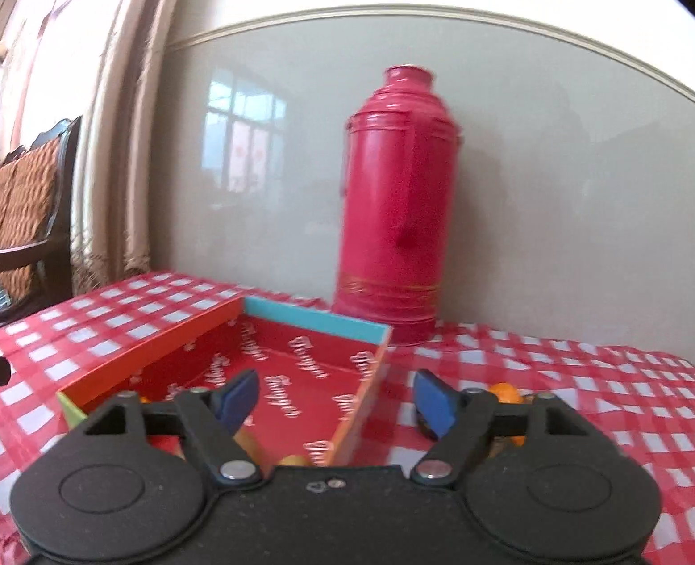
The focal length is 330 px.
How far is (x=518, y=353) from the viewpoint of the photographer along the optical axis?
0.40 m

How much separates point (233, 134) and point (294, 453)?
0.57 meters

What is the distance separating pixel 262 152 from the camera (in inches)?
21.99

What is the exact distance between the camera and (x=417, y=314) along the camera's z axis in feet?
1.32

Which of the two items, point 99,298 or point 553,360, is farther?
point 99,298

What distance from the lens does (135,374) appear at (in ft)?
0.68

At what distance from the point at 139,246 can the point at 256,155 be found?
31.6 cm

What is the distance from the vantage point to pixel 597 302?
1.468ft

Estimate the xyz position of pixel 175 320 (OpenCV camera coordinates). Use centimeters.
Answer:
(-22.5, 4.8, 39.4)

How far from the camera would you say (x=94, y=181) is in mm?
501

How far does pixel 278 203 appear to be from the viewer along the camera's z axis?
56.9cm

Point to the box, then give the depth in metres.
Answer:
[368, 386], 0.209 metres

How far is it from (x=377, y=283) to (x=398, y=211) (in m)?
0.09

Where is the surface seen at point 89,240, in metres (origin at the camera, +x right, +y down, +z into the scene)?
(-0.524, -0.091, 0.523)

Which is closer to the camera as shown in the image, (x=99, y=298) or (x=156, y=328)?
(x=156, y=328)

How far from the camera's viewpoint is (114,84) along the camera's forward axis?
467mm

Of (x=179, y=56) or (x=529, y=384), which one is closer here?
(x=529, y=384)

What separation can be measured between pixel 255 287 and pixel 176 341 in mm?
363
